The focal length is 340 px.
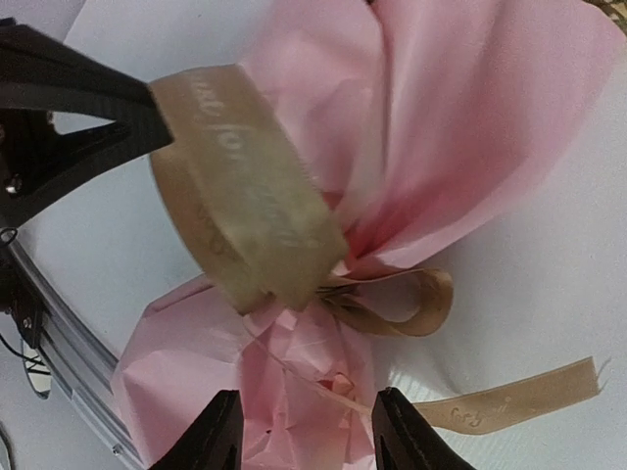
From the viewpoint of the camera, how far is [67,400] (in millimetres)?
286

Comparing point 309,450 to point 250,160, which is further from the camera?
point 309,450

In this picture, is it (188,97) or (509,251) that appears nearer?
(188,97)

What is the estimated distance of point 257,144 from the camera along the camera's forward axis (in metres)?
0.096

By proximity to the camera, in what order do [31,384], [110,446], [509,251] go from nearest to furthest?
1. [509,251]
2. [110,446]
3. [31,384]

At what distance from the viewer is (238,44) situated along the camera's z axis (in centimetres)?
24.4

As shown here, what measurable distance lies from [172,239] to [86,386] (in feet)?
0.644

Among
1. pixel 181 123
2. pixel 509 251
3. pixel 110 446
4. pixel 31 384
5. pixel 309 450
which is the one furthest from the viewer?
pixel 31 384

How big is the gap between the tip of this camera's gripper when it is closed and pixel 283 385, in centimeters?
6.1

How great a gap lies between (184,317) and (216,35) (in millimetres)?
240

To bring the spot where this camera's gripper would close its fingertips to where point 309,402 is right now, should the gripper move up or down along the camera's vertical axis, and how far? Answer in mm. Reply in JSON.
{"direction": "down", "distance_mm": 29}

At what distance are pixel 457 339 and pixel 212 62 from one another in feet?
0.902

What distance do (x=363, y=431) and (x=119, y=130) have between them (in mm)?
172

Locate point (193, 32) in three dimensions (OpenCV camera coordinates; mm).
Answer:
(-106, -191, 267)

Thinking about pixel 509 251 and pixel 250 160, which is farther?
pixel 509 251

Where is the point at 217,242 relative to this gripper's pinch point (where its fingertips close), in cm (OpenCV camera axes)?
(-3.2, -4.9, 1.8)

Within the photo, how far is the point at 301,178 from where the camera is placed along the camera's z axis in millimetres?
98

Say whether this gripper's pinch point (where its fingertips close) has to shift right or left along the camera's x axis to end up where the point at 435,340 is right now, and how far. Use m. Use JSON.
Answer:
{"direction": "right", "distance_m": 0.070}

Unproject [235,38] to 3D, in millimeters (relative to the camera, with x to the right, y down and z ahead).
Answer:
(-59, -165, 246)

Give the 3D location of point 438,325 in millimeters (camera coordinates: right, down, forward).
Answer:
(71, 48, 168)

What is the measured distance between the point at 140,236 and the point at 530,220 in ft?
0.935

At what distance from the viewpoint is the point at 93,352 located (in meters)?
0.272

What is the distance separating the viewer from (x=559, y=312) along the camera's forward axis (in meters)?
0.149

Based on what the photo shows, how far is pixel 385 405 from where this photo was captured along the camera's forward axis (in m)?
0.088

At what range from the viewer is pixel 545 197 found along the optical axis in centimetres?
15.7

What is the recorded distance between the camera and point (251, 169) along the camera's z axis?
9.5 centimetres

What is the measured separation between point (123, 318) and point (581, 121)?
37.7 centimetres
